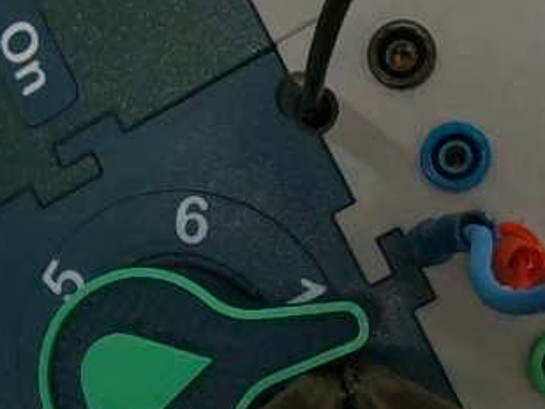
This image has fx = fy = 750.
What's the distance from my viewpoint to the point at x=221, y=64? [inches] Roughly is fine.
6 in.

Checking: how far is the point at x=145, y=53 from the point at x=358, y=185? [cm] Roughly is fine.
5 cm.

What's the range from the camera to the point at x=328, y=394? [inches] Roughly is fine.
5 in.

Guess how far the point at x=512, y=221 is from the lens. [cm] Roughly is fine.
15 cm.

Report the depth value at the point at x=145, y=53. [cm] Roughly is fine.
17 cm.

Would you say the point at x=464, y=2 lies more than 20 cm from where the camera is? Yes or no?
No.

